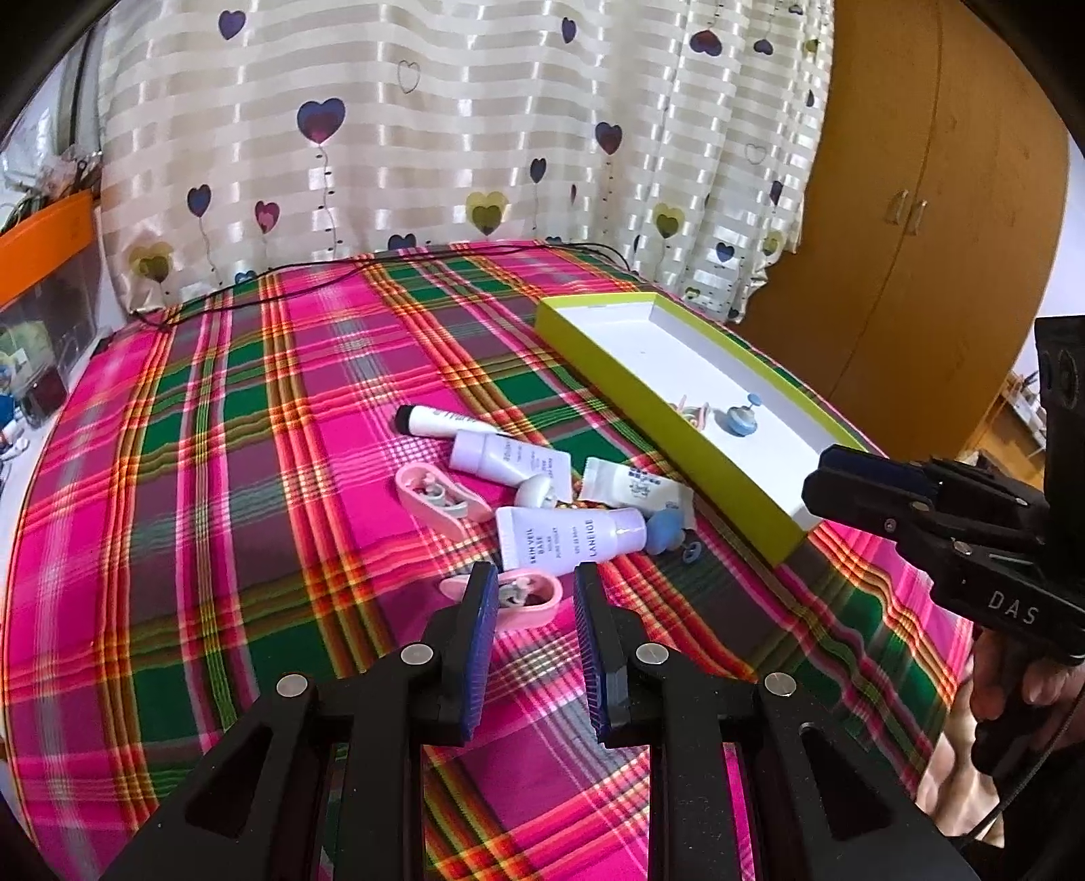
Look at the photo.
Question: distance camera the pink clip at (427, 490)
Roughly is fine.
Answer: I'd estimate 21 cm.

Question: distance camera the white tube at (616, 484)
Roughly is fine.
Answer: I'd estimate 23 cm.

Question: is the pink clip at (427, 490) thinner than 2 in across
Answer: yes

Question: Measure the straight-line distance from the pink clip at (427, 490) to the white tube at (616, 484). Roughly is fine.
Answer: Estimated: 10 cm.

